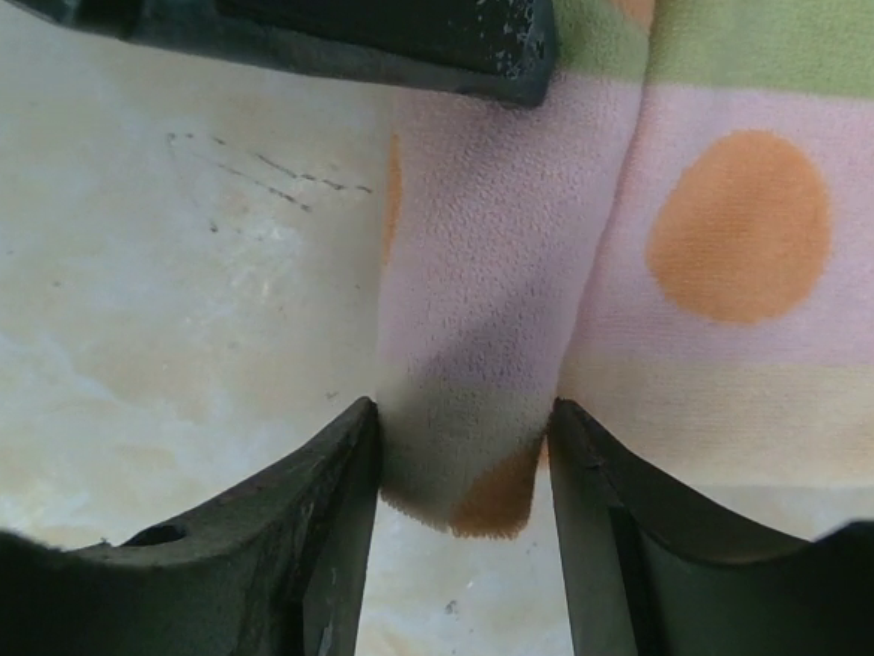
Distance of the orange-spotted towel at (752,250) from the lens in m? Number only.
0.151
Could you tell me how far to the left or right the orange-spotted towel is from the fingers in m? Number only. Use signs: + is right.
0.066
